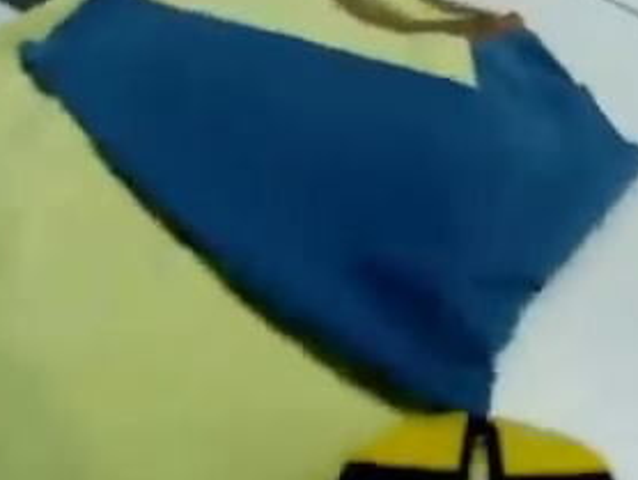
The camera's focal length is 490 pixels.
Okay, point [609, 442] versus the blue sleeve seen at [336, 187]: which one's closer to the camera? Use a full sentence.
Comparing how far point [609, 442] and the blue sleeve seen at [336, 187] are from the camera, the nearer is point [609, 442].

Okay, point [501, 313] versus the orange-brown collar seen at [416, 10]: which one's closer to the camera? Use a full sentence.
Comparing how far point [501, 313] and the orange-brown collar seen at [416, 10] are from the camera, the nearer is point [501, 313].

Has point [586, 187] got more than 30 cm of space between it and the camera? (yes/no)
no

